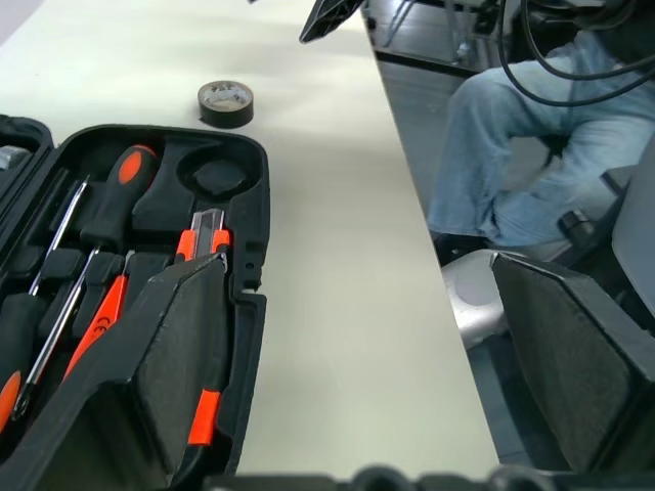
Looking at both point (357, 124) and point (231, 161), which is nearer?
point (231, 161)

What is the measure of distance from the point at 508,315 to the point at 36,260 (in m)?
0.235

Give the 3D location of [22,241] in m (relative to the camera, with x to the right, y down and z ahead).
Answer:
(-0.170, -0.003, 0.221)

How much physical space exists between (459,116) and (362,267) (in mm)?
728

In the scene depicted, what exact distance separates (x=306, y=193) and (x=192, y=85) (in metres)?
0.181

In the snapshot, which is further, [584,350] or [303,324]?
[303,324]

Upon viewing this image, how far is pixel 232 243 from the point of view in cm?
24.0

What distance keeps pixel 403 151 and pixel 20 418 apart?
12.42 inches

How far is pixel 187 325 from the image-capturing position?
0.251 feet

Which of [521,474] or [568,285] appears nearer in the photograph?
[521,474]

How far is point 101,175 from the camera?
28.0cm

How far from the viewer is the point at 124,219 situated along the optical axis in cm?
24.2

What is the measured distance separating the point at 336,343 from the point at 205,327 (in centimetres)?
15.2

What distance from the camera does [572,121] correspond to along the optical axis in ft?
2.791

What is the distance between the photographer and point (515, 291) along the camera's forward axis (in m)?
0.092

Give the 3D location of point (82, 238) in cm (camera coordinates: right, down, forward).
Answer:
(-13.9, -0.5, 22.7)

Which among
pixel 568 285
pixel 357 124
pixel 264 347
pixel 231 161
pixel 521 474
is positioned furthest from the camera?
pixel 357 124

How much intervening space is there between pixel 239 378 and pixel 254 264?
64 mm

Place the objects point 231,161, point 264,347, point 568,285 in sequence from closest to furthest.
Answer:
point 568,285 < point 264,347 < point 231,161

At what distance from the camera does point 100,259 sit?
0.718 feet

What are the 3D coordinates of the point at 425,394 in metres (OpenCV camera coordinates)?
(0.052, 0.080, 0.218)

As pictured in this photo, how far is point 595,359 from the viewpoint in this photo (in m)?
0.066

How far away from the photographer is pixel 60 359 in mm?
192
